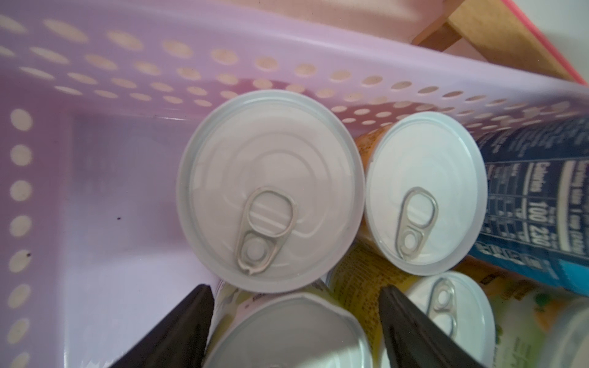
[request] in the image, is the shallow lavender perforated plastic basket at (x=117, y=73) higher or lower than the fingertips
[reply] Higher.
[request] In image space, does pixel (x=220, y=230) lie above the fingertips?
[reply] Yep.
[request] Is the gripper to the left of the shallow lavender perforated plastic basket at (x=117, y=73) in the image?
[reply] Nope.
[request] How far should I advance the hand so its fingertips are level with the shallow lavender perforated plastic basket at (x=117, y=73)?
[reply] Roughly 1.1 inches.
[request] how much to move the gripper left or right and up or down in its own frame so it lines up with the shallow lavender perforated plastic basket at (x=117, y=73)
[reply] 2.8 inches to the left, then 3.4 inches up.
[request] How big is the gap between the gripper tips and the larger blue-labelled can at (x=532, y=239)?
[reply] Approximately 4.5 inches.
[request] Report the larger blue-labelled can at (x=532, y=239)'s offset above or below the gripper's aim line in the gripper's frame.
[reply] 0.8 inches up.
